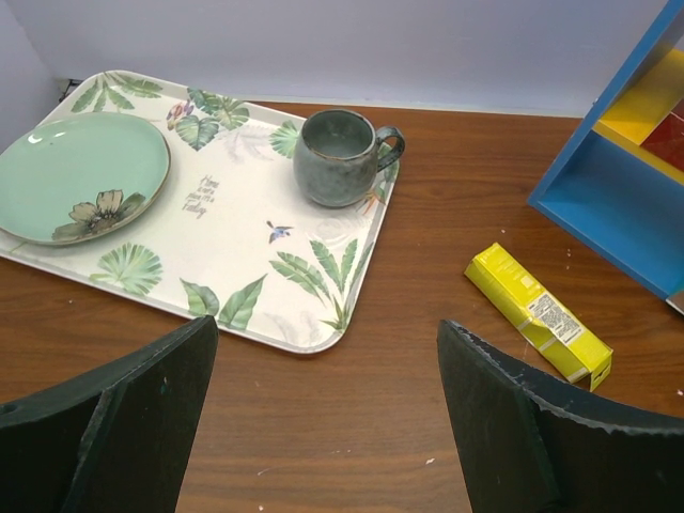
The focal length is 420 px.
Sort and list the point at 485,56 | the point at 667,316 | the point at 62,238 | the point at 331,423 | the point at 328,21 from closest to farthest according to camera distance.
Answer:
the point at 331,423 → the point at 62,238 → the point at 667,316 → the point at 328,21 → the point at 485,56

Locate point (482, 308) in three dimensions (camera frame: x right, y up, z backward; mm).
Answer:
(146, -53, -456)

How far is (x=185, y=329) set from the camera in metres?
0.13

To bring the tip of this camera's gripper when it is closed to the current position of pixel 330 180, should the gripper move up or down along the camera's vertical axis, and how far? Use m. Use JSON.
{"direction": "up", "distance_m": 0.109}

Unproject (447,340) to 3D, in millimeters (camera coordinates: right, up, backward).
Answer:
(32, -26, -134)

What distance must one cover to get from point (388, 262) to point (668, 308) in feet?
1.07

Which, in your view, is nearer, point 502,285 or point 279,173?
point 502,285

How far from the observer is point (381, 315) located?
441mm

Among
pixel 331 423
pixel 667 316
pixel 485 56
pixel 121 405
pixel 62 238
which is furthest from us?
pixel 485 56

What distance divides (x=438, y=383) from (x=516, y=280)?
0.14 metres

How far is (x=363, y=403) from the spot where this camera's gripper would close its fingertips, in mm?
270

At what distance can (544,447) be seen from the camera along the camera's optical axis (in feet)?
0.23

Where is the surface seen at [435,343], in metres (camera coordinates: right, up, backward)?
(0.090, -0.086, -0.430)

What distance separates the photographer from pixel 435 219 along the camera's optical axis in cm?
51.3

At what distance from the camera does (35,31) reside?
21.63 inches

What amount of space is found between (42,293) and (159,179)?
169 millimetres

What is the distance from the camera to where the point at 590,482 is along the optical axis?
5.8cm

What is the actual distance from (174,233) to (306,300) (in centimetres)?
16.9

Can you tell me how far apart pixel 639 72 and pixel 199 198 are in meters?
0.48

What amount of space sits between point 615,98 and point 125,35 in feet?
1.96

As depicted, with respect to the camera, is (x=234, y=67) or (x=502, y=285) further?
(x=234, y=67)

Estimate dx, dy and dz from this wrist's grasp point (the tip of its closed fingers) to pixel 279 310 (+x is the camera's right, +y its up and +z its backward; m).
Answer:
(-0.063, -0.028, -0.281)

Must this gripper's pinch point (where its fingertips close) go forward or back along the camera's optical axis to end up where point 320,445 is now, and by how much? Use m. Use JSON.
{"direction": "forward", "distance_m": 0.224}

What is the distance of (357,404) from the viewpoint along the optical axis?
0.39m

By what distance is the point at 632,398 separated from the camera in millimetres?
417

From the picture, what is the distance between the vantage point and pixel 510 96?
0.63 meters

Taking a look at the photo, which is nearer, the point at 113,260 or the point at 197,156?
the point at 113,260
